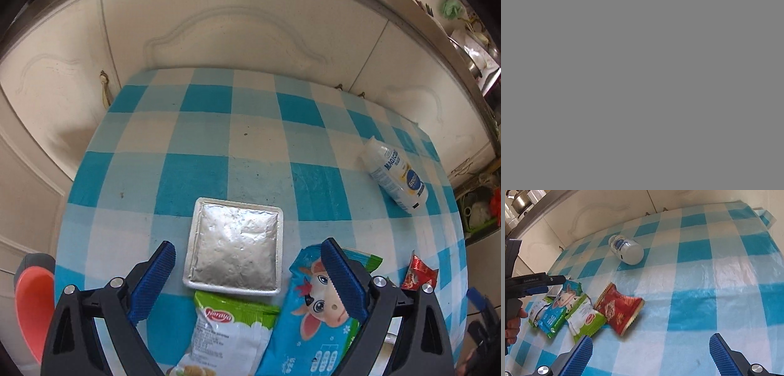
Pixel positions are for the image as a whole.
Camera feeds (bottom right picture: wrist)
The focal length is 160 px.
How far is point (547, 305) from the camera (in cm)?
28.6
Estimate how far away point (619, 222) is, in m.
0.450
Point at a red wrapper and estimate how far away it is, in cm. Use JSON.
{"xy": [620, 312], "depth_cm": 19.6}
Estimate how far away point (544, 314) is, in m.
0.269
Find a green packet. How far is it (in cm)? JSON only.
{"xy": [586, 321], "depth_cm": 20.4}
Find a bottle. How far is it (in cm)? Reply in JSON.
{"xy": [626, 249], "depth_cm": 25.0}
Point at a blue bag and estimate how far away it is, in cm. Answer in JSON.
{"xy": [558, 307], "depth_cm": 26.3}
